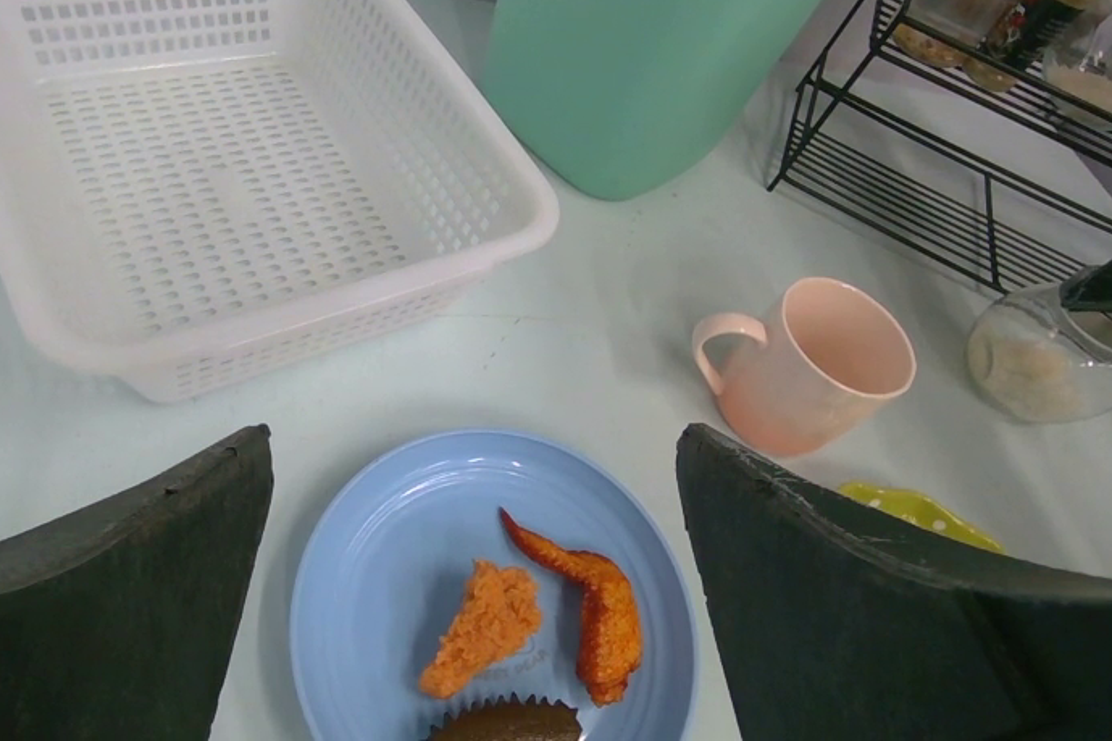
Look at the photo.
**Question:** Across, is the mug bigger than 50 millimetres?
**Answer:** yes

**Question:** I'd like to know which is nearer the camera: the black-lidded jar or the mug. Reply in plain English.
**Answer:** Of the mug and the black-lidded jar, the one nearer the lens is the mug.

**Question:** what is distance of the blue plate to the camera
Reply in plain English.
**Answer:** The image puts the blue plate at a depth of 362 millimetres.

**Question:** Report the point-to-point distance between the black-lidded jar at [1025, 23] and the mug at [806, 381]. Reply in plain English.
**Answer:** The real-world distance between the black-lidded jar at [1025, 23] and the mug at [806, 381] is approximately 327 millimetres.

